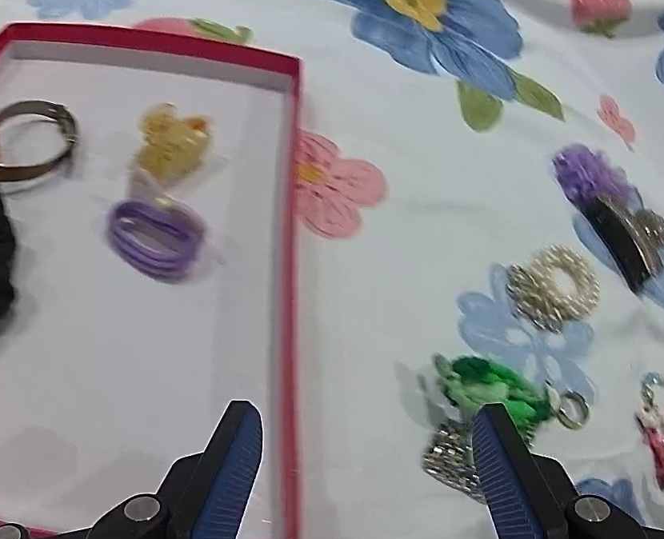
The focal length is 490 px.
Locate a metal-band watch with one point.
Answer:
(30, 147)

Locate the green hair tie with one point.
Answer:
[494,391]

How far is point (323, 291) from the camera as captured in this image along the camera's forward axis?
0.798 ft

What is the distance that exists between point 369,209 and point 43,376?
0.197 m

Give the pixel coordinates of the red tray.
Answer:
(290, 275)

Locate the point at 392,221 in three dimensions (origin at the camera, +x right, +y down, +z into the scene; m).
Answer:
(0.035, -0.028, 0.289)

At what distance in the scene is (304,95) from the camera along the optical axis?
322 millimetres

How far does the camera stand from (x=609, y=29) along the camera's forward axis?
54.3 centimetres

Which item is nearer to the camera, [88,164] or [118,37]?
[88,164]

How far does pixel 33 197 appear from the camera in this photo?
0.216 meters

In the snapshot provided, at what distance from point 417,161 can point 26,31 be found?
289 millimetres

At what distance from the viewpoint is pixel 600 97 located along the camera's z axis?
552 millimetres

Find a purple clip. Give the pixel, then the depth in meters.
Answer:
(154, 239), 0.216 meters

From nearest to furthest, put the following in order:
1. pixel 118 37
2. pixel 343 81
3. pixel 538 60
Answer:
1. pixel 118 37
2. pixel 343 81
3. pixel 538 60

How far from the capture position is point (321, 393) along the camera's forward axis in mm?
210

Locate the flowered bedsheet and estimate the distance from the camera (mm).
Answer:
(470, 99), 391 mm

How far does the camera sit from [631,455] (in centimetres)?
25.2

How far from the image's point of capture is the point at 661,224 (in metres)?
0.361

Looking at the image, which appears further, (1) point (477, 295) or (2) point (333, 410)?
(1) point (477, 295)

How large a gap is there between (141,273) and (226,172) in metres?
0.081

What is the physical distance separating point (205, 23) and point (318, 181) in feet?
0.522

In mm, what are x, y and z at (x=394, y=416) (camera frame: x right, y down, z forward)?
(28, 67, 216)
